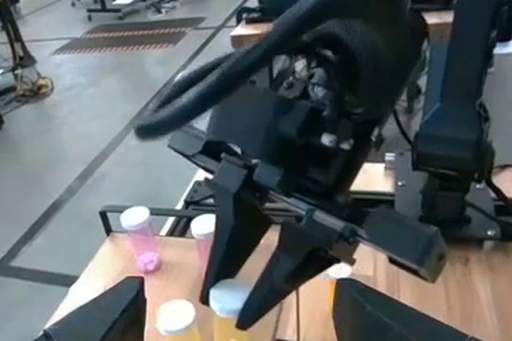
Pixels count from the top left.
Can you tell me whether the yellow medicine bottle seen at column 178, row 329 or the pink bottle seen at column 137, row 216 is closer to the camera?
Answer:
The yellow medicine bottle sits closer.
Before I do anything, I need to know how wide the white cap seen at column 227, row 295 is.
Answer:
0.021 m, roughly.
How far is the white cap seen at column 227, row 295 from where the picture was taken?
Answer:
Approximately 0.268 m.
